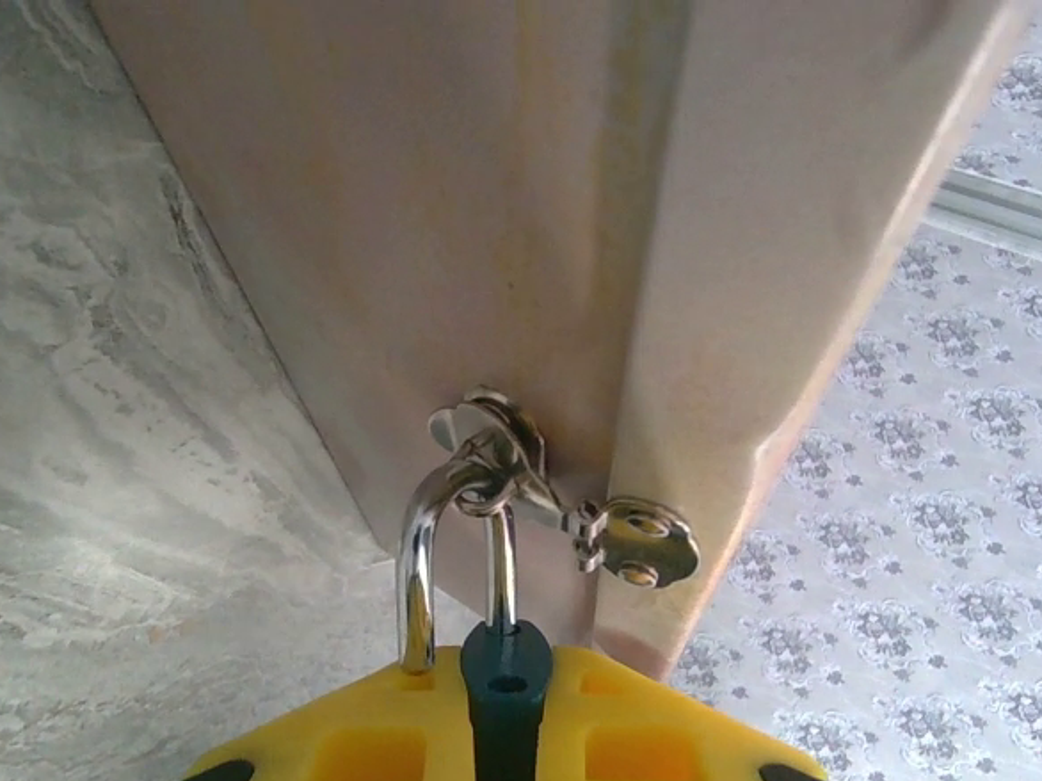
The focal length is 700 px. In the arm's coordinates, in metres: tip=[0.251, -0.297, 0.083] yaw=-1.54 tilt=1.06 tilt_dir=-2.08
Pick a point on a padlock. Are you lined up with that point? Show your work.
Padlock: at (507, 742)
Going straight down, the gripper lands at: (159, 460)
Offset right in the image ~ -0.008 m, after correcting for the viewing angle (in raw pixels, the point is right of the landing spot)
Offset up in the image ~ 0.017 m, after correcting for the viewing angle (in raw pixels, the point is below the landing spot)
Image right, in the arm's axes = (cos(yaw), sin(yaw)) = (cos(-1.54), sin(-1.54)) = (0.031, -1.000)
Image up, in the arm's axes = (-sin(yaw), cos(yaw)) = (1.000, 0.031)
Move = offset right * image right + offset up * image up = -0.008 * (0.031, -1.000) + 0.017 * (1.000, 0.031) = (0.017, 0.009) m
Target = tip + move = (0.251, -0.297) + (0.017, 0.009) = (0.268, -0.288) m
Distance to move = sqrt(0.017**2 + 0.009**2) = 0.019 m
Lined up (within 0.02 m)? 0.019 < 0.02, so yes
